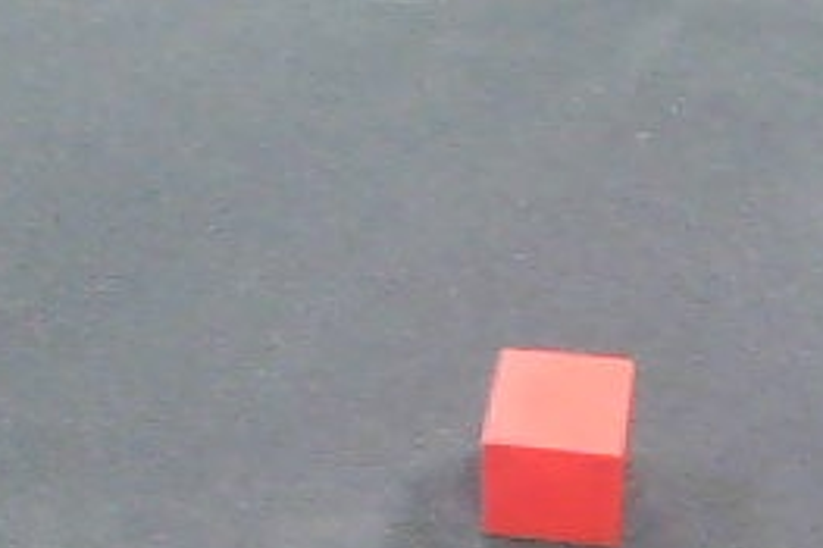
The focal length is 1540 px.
the magnetic block at (555, 424)_width: 36 mm
camera-to-magnetic block at (555, 424) distance: 379 mm
